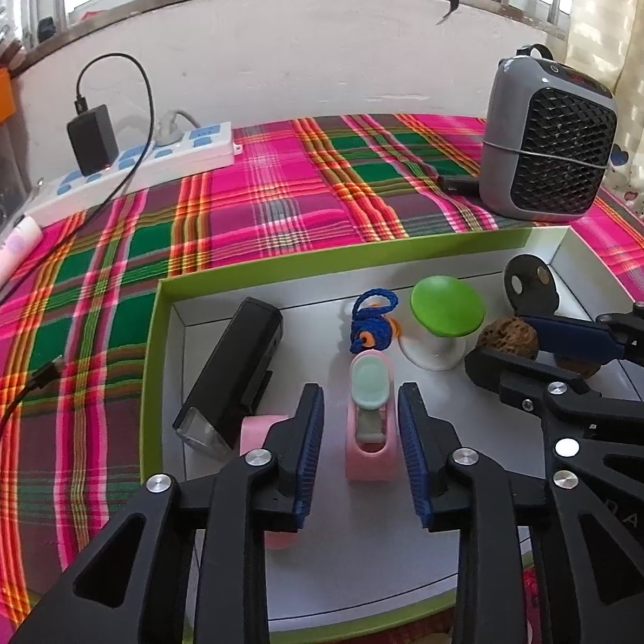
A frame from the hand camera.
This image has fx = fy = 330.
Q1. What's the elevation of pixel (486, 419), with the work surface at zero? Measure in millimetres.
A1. 0

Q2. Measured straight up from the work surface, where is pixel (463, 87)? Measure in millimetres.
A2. 37

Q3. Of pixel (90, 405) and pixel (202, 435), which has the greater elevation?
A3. pixel (202, 435)

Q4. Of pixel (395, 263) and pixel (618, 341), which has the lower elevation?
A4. pixel (395, 263)

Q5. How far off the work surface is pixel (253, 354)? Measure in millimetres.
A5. 24

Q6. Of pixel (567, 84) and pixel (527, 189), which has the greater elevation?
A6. pixel (567, 84)

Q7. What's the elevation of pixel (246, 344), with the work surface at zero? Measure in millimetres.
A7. 26

